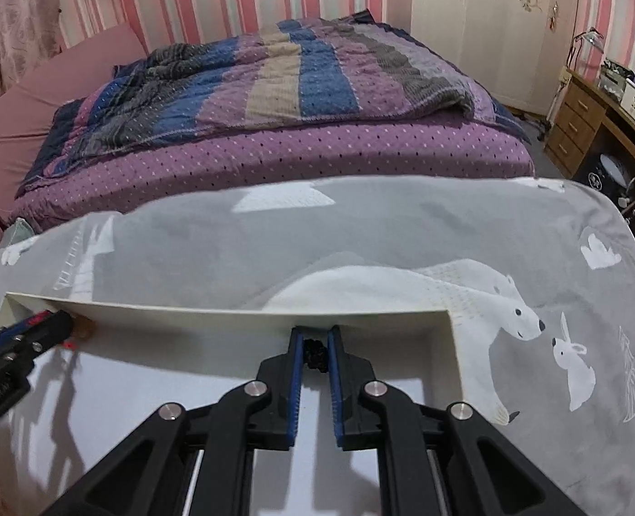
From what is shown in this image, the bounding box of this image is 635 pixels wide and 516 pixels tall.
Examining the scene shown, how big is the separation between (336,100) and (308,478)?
2.691ft

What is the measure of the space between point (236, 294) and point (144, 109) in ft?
3.682

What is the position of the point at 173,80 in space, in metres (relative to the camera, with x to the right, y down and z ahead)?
(-0.693, -0.865, 1.024)

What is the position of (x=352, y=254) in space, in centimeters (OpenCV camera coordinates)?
(2.1, -0.2, 16.9)

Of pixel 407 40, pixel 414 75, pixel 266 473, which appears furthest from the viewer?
pixel 407 40

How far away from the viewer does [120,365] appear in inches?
5.13

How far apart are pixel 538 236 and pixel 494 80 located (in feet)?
7.882

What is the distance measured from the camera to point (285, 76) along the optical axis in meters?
0.850

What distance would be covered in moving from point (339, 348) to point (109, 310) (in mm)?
125

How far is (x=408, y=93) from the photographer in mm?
708

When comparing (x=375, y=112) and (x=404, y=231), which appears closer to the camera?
(x=404, y=231)

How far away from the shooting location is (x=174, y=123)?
730 millimetres

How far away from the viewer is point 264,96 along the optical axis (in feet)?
2.459

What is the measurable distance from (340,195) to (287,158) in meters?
0.556

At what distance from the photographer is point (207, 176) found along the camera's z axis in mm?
712

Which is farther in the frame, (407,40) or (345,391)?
(407,40)

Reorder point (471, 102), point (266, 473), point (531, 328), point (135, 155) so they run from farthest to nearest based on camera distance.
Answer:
1. point (135, 155)
2. point (471, 102)
3. point (531, 328)
4. point (266, 473)

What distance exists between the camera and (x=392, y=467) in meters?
0.045

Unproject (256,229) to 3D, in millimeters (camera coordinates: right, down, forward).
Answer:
(-40, -19, 182)

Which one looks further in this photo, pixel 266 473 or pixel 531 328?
pixel 531 328

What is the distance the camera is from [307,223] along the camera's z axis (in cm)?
18.3

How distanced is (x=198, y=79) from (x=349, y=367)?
130.9cm

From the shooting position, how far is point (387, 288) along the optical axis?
0.155 metres
